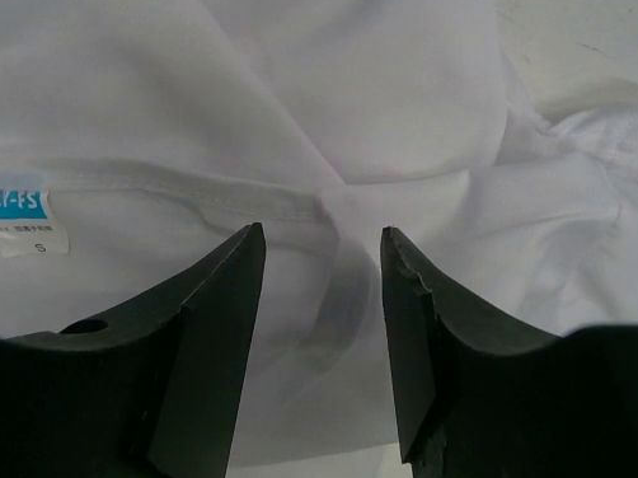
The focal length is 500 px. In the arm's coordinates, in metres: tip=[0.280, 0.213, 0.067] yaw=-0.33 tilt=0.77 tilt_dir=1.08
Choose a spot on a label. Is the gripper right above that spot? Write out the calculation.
Label: pixel (13, 206)
Spot straight below the gripper: (313, 224)
Gap right in the picture ≈ -0.093 m
Gap up in the picture ≈ 0.009 m
Picture right, in the arm's axes = (cos(yaw), sin(yaw)) = (cos(-0.33), sin(-0.33)) = (0.946, -0.324)
Picture up, in the arm's axes = (-sin(yaw), cos(yaw)) = (0.324, 0.946)
Move = gap right × picture right + gap up × picture up = -0.093 × (0.946, -0.324) + 0.009 × (0.324, 0.946) = (-0.085, 0.039) m
Goal = tip + move = (0.280, 0.213) + (-0.085, 0.039) = (0.195, 0.252) m
Distance to move = √((-0.085)² + 0.039²) = 0.094 m
Lined up (within 0.02 m)? 0.094 ≥ 0.02, so no
